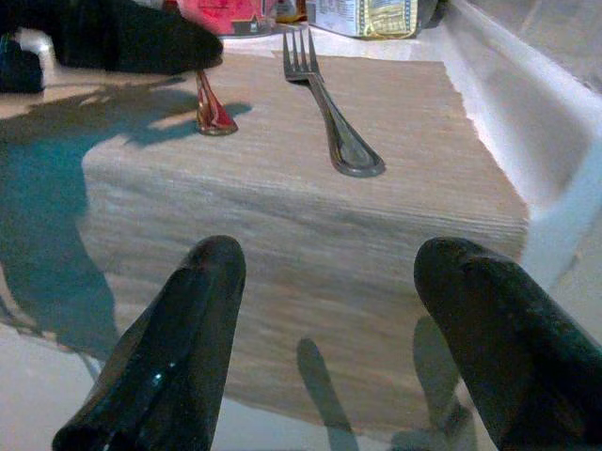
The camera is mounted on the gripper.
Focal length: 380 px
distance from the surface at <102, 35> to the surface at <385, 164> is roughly 12.5 centimetres
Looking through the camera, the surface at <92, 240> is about 18.7 centimetres away.
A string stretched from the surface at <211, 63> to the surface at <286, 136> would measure 6.1 centimetres.
